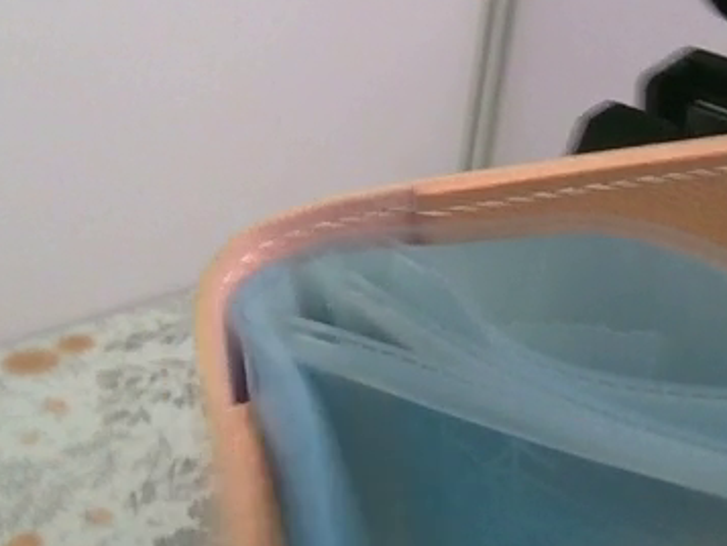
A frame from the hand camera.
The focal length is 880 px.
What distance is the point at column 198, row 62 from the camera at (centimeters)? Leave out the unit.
78.2
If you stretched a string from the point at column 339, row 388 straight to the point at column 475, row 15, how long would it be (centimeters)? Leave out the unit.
97.0
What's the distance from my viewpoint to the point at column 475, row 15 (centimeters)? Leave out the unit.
100.1
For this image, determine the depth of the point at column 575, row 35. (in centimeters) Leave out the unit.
95.4
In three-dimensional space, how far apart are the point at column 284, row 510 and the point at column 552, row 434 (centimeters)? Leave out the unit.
2.6
